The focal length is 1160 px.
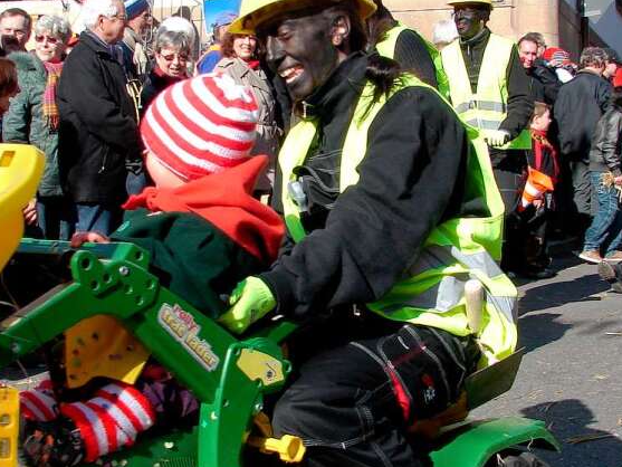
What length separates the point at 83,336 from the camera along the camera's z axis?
2542 mm

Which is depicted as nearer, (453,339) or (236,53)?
(453,339)

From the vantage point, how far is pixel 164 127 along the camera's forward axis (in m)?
2.81

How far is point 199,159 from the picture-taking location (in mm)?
2773

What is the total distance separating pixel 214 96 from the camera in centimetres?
278

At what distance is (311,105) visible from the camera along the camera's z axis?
3.17m

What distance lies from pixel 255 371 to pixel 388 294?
0.56m

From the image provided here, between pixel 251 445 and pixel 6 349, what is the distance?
0.73 m

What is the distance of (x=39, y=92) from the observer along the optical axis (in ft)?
22.1

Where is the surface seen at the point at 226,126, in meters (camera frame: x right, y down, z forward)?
(-0.20, -0.26, 2.77)

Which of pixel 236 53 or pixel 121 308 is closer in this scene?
pixel 121 308

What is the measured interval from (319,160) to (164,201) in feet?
2.01

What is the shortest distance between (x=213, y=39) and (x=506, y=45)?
6.82 ft

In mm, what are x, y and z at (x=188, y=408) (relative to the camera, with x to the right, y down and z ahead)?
(-290, 412, 2732)

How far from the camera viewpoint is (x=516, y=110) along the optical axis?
773 centimetres

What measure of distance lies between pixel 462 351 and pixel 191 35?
4.59m

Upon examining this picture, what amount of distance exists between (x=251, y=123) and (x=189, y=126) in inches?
6.2

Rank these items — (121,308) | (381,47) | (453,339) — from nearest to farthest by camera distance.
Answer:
(121,308), (453,339), (381,47)

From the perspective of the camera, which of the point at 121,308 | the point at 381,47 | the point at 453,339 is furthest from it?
the point at 381,47

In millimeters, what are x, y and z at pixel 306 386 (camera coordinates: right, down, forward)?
(-12, 375, 2855)

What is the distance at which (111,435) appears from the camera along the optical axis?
252 centimetres

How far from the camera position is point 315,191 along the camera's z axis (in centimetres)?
323

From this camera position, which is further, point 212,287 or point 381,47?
point 381,47
